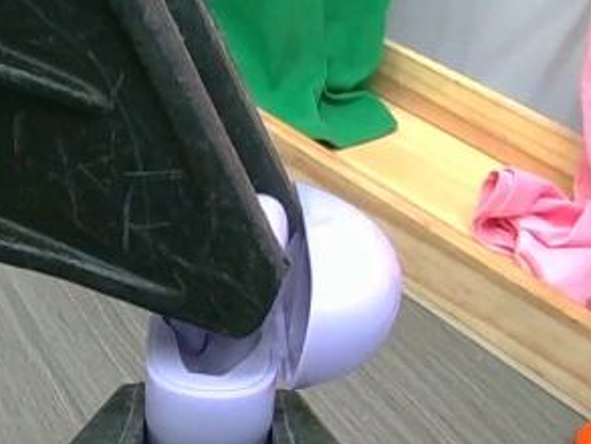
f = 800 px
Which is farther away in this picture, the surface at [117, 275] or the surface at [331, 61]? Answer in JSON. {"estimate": "surface at [331, 61]"}
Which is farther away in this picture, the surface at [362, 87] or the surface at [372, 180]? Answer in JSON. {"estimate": "surface at [362, 87]"}
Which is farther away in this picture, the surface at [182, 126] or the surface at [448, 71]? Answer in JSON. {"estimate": "surface at [448, 71]"}
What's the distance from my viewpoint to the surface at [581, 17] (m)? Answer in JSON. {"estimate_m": 0.699}
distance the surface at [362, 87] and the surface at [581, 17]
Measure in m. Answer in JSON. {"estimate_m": 0.186}
